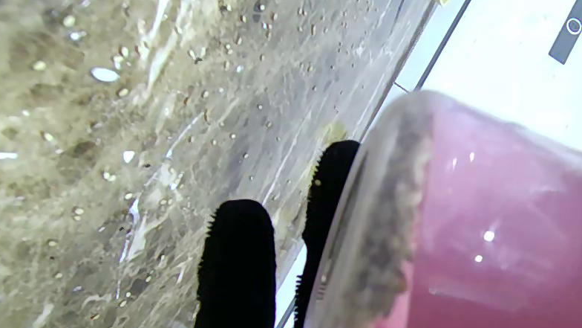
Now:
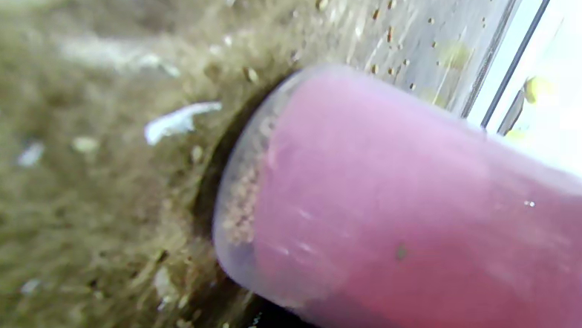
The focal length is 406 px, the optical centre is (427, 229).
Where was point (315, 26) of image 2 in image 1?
[116, 106]
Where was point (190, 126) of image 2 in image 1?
out of view
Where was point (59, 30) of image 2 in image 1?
out of view
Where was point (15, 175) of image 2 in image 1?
out of view
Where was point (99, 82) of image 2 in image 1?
out of view
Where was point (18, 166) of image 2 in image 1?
out of view
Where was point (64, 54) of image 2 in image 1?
out of view
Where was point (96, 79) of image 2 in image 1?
out of view
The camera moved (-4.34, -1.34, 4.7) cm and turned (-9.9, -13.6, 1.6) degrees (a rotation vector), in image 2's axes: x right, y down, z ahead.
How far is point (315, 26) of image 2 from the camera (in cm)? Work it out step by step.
In image 1: (116, 106)
Lens distortion: small
With the camera's turn undone = (116, 106) rotated by (9.9, 13.6, -1.6) degrees = (230, 55)
Disparity in x = 230 - 315 = -85 px
Pixels from centre = 230 - 427 = -197 px
Depth = (focal length × move right - pixels from centre × move ahead) / disparity = (406 × (-4.34) - (-197) × 4.7) / (-85) = (-1762.04 - (-925.9)) / (-85) = -836.14 / (-85) = 9.8 cm
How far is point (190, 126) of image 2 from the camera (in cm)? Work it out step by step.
In image 1: out of view, so can't triangulate
Estimated depth ≈ 7.2 cm
